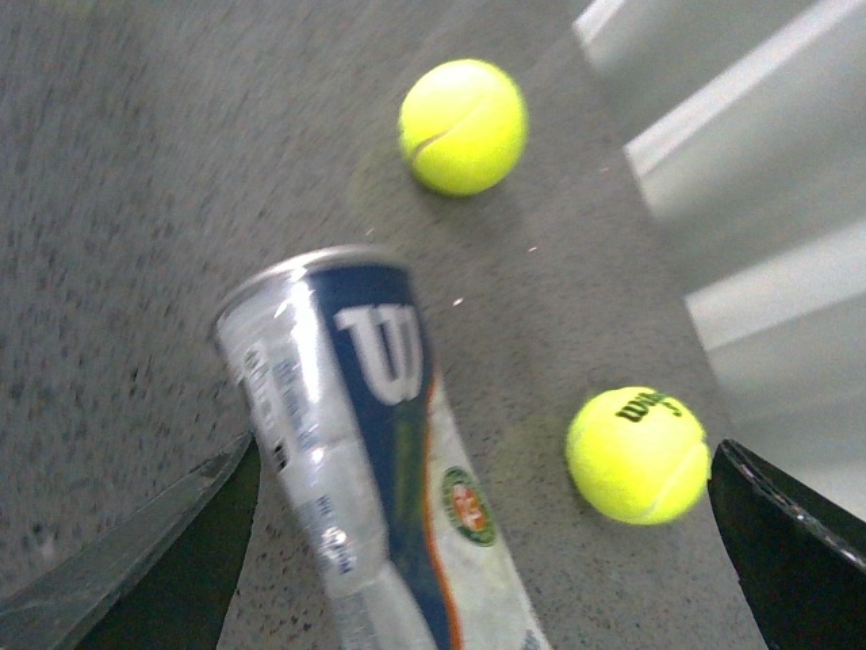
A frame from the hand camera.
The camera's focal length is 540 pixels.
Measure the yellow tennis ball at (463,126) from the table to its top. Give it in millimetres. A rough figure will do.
66
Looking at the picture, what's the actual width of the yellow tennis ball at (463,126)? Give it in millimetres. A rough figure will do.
67
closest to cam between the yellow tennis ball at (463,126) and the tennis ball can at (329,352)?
tennis ball can
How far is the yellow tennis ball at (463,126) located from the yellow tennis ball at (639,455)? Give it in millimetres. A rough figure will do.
179
